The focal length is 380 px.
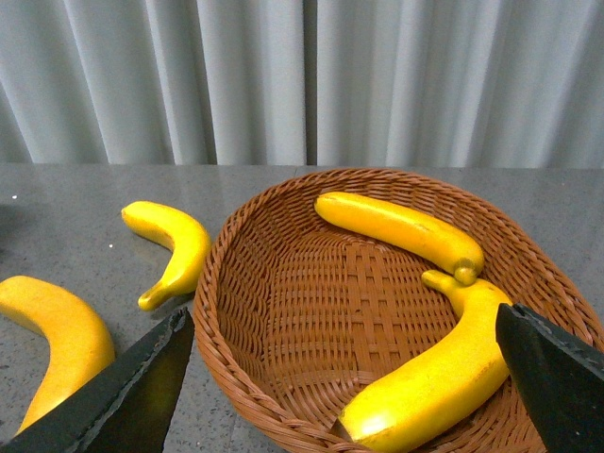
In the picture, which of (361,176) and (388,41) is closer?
(361,176)

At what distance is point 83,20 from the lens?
511 mm

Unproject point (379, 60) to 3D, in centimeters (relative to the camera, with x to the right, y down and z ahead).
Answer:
(11.3, -24.9, 54.7)

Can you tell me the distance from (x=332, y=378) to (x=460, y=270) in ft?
0.441

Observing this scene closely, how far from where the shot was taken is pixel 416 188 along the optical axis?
407 mm

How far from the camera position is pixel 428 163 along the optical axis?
0.635 meters

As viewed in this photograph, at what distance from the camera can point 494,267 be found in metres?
0.319

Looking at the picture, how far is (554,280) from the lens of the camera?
0.256 metres

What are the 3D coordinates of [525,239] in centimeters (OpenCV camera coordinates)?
(18.2, 0.7, 30.4)

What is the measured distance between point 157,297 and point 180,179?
314mm

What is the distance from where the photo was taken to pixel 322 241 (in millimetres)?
397

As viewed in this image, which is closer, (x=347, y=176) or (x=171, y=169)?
(x=347, y=176)

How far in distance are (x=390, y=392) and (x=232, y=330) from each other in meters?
0.108

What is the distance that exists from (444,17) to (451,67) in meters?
0.069

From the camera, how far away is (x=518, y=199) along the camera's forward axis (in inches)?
20.08

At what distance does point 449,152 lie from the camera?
61.8 cm

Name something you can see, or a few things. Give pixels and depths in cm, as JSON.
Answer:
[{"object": "basket bananas", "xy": [396, 226], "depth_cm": 36.3}]

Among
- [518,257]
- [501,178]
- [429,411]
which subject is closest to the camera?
[429,411]
